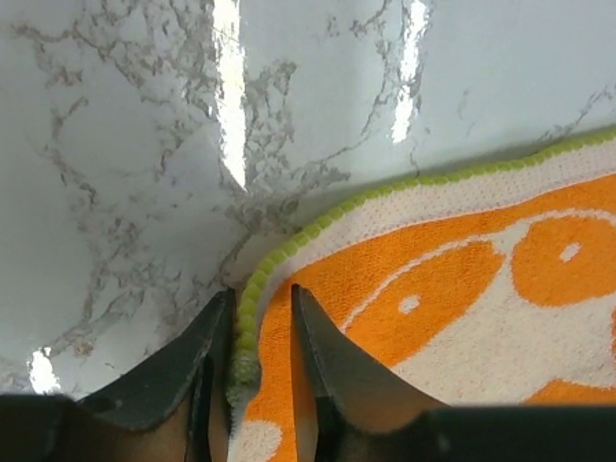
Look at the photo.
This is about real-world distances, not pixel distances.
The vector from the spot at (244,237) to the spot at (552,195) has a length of 0.10 meters.
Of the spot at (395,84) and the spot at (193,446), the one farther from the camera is the spot at (395,84).
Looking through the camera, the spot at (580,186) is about 0.18 meters away.
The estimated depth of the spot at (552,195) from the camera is 0.18 meters.
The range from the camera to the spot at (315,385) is 0.09 meters.
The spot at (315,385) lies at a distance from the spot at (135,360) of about 0.08 meters.
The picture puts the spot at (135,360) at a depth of 0.15 meters.
